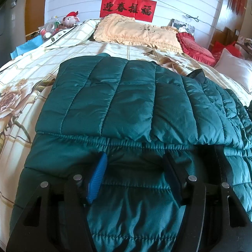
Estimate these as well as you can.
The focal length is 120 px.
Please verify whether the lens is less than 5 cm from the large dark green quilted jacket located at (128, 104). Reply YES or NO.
NO.
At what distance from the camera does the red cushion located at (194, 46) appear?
About 66.4 cm.
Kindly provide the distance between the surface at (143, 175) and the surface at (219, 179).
About 8.1 cm.
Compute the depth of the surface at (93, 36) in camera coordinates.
About 65.4 cm.
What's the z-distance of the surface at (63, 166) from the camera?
About 9.4 cm.
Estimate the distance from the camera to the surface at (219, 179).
About 8.4 cm.
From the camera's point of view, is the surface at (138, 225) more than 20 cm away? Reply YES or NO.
NO.
